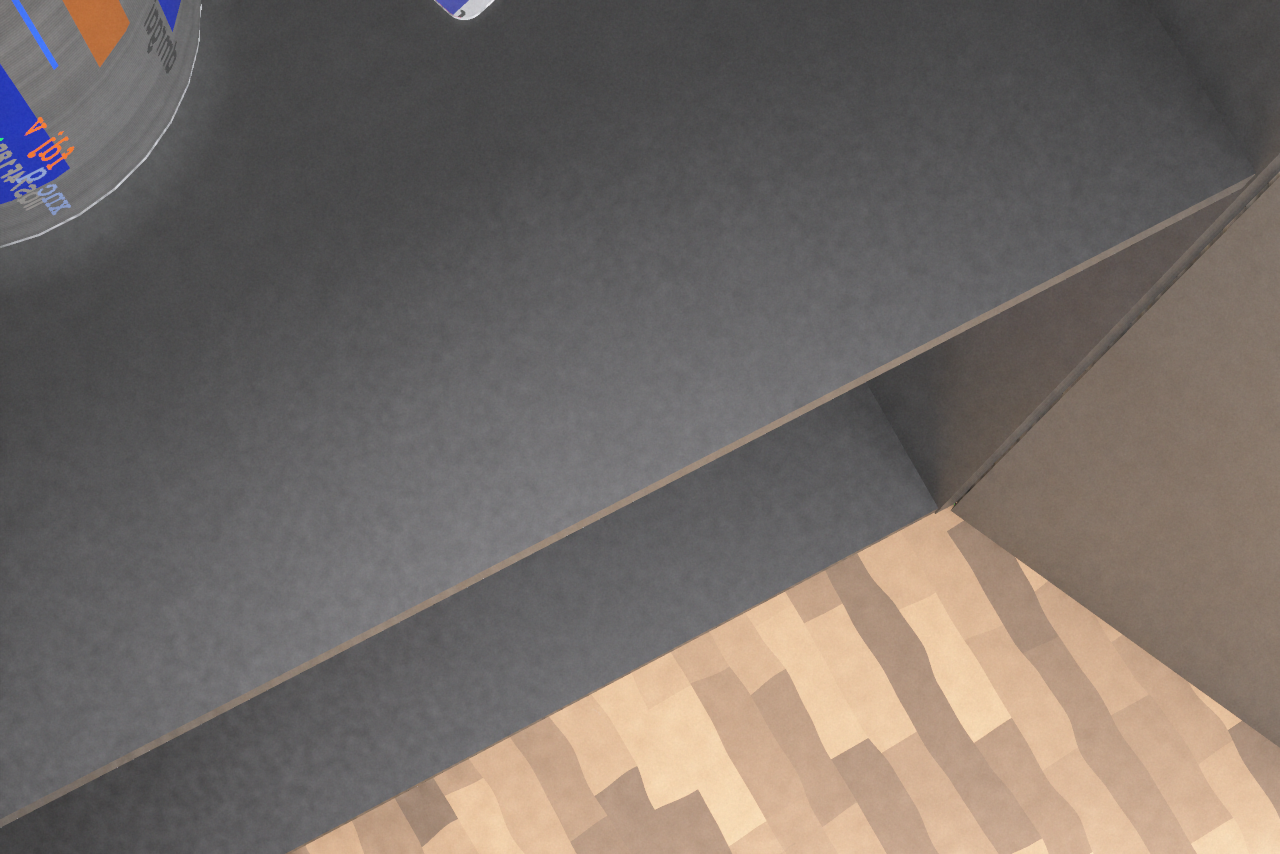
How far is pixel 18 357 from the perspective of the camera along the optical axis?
0.932 ft

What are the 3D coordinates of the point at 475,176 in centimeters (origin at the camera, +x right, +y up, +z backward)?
(-2.5, 3.8, -29.3)

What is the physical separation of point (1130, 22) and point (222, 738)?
328 millimetres

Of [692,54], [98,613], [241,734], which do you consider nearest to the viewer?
[98,613]

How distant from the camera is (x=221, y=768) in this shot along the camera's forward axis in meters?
0.53

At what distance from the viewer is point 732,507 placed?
0.55 metres

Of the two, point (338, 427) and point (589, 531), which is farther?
point (589, 531)

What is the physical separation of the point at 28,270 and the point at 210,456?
3.9 cm

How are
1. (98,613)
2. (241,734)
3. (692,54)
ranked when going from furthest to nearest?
1. (241,734)
2. (692,54)
3. (98,613)

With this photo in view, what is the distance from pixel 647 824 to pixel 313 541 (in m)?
0.27

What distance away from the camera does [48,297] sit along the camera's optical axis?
0.939 feet

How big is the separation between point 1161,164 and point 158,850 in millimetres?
340

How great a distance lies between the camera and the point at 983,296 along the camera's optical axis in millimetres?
292

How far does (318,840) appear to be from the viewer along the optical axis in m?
0.53

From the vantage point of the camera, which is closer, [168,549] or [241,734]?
[168,549]

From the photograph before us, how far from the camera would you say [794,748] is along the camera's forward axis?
54.0 cm

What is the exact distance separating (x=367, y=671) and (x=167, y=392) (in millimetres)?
260

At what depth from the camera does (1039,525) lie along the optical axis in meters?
0.51

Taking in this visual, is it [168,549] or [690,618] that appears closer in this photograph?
[168,549]

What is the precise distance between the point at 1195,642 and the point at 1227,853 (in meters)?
0.07

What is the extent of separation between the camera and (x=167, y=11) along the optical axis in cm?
27.2

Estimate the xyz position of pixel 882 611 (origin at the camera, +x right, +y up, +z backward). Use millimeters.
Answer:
(68, -52, -549)

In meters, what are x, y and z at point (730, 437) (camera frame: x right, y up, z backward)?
(0.013, -0.002, -0.285)
